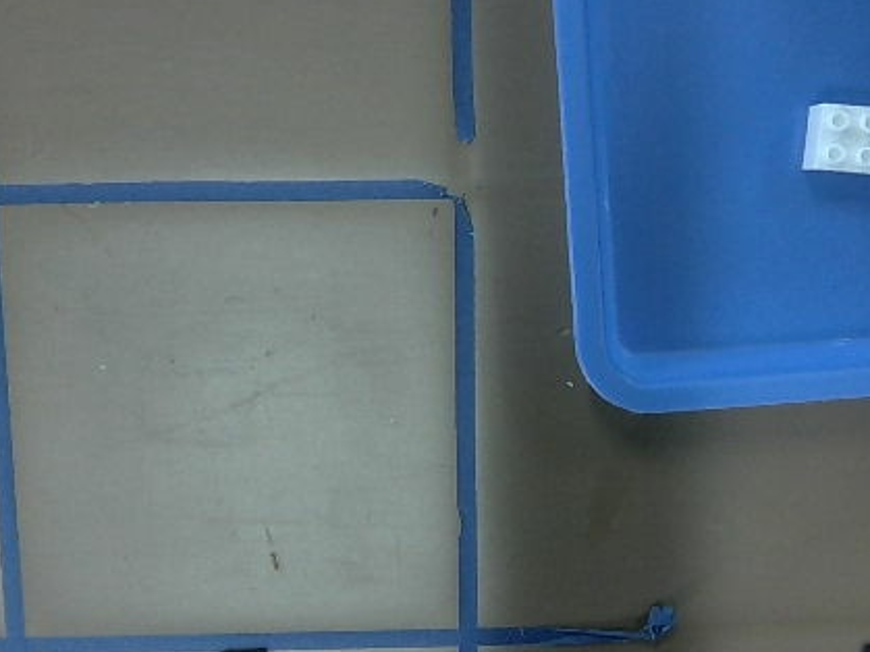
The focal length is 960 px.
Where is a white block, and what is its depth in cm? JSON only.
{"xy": [848, 136], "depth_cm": 46.6}
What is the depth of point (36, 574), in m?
0.506
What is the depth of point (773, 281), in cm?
49.5
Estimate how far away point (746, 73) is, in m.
0.481
